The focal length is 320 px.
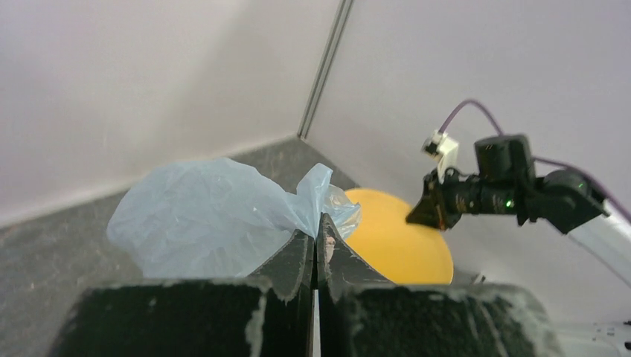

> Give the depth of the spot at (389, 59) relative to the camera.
885 millimeters
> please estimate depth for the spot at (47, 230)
617 millimeters
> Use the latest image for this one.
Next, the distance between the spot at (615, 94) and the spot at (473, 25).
308 millimeters
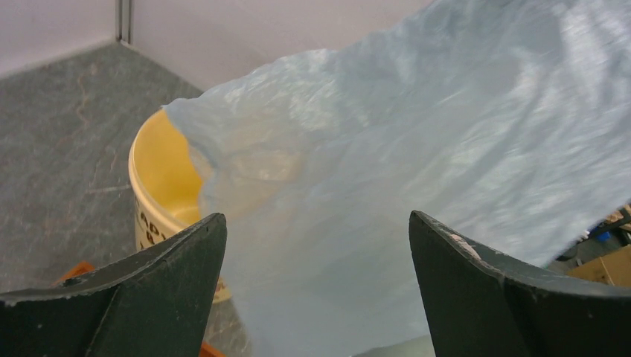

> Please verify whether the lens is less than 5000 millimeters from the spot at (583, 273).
yep
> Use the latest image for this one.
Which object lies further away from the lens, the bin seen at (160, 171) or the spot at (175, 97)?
the spot at (175, 97)
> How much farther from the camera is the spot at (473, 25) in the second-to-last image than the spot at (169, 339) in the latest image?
631 millimeters
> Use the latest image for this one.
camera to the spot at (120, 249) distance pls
515 millimeters
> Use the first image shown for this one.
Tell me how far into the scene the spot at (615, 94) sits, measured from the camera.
604 millimeters
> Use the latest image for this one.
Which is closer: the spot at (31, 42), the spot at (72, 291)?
the spot at (72, 291)
